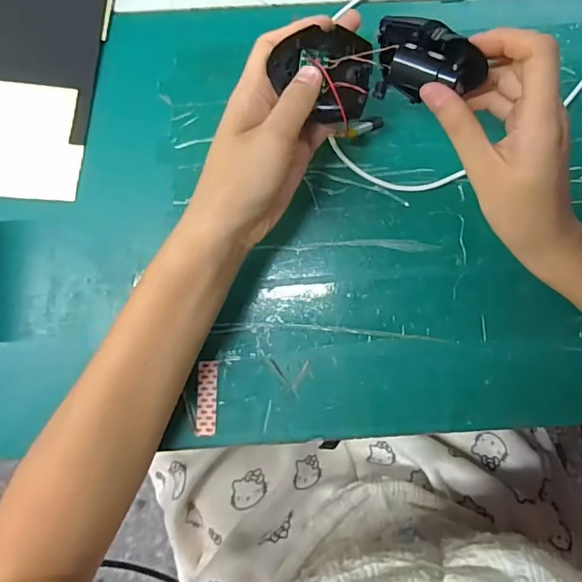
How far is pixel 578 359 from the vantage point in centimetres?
30.6

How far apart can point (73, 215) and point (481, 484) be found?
1.245 ft

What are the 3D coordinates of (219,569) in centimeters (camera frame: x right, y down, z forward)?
(-5.1, 21.7, 46.7)

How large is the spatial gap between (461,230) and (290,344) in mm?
137

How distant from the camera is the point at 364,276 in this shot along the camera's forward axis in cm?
33.0

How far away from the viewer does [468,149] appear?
235 mm

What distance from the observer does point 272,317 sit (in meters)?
0.341

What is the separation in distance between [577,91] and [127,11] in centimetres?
33.4

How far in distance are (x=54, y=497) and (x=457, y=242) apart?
26.5 centimetres

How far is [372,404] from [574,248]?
0.160 metres

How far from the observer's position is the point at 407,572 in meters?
0.270

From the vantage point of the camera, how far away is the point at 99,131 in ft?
1.164

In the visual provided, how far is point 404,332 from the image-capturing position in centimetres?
32.6

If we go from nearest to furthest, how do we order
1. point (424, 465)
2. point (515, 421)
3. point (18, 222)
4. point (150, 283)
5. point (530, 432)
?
point (150, 283), point (515, 421), point (18, 222), point (424, 465), point (530, 432)

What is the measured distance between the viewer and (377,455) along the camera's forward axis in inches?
19.52

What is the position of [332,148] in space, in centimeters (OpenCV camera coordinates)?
(2.9, -10.1, 32.9)

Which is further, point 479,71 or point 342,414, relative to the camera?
point 342,414

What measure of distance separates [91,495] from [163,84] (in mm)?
255

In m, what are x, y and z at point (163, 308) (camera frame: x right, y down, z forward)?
(-0.065, 0.006, 0.284)

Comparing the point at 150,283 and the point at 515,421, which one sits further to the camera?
the point at 515,421

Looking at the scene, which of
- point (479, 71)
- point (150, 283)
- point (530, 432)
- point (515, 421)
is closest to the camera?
point (479, 71)

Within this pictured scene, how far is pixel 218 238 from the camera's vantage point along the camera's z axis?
0.271 m
